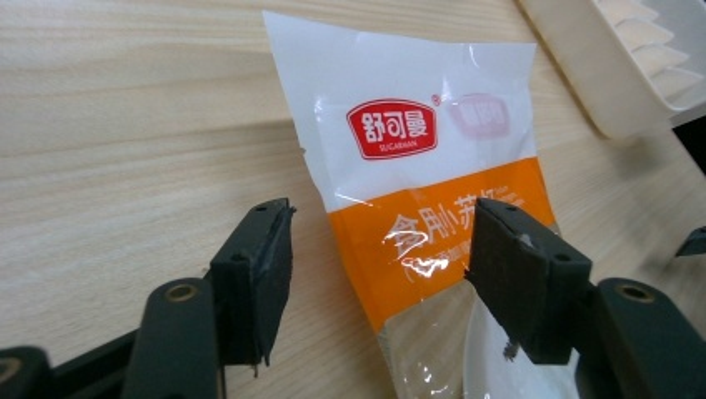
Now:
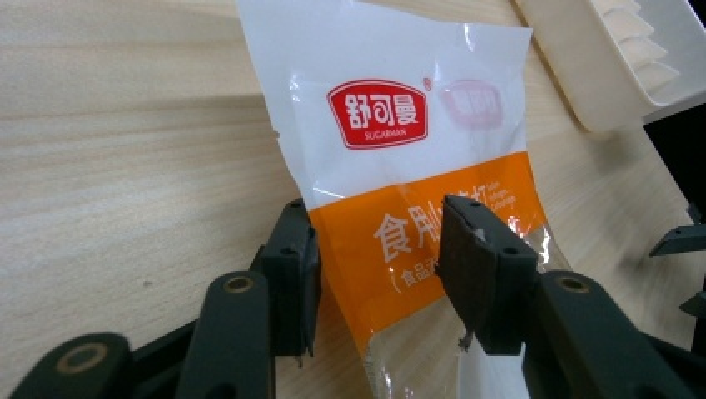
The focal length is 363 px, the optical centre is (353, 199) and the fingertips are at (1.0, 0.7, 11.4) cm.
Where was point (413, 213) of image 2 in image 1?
[423, 214]
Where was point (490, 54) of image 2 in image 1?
[496, 69]
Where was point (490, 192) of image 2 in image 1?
[498, 195]
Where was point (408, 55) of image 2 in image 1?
[417, 77]
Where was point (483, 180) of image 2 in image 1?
[492, 184]
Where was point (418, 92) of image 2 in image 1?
[427, 107]
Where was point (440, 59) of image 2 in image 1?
[448, 76]
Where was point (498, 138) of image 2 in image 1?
[506, 146]
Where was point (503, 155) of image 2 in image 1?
[512, 161]
